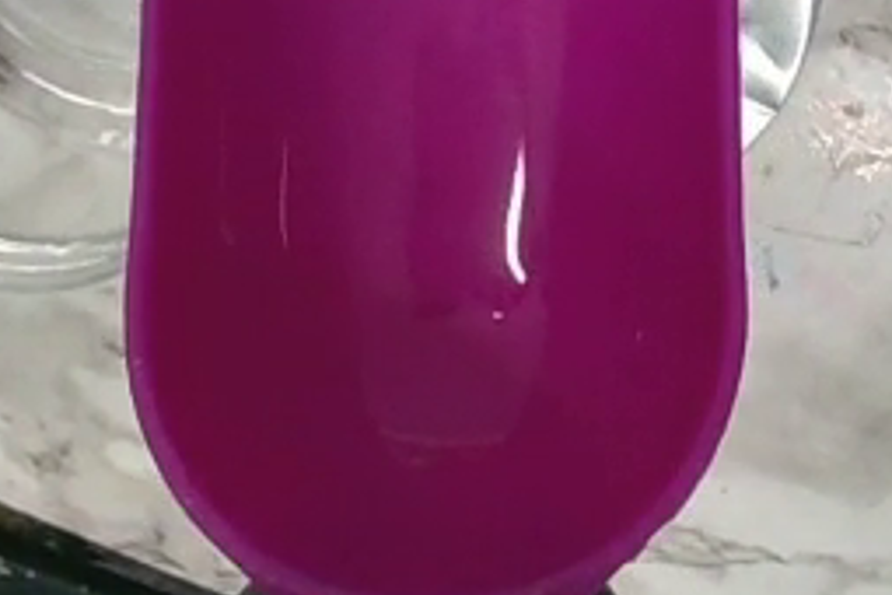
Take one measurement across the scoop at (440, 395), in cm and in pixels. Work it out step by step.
True size ≈ 5.4 cm
Edges: (134, 395), (732, 395)
Size in the image = 732 - 134 = 598 px
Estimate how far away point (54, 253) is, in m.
0.29
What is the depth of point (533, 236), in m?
0.14
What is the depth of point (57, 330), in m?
0.30
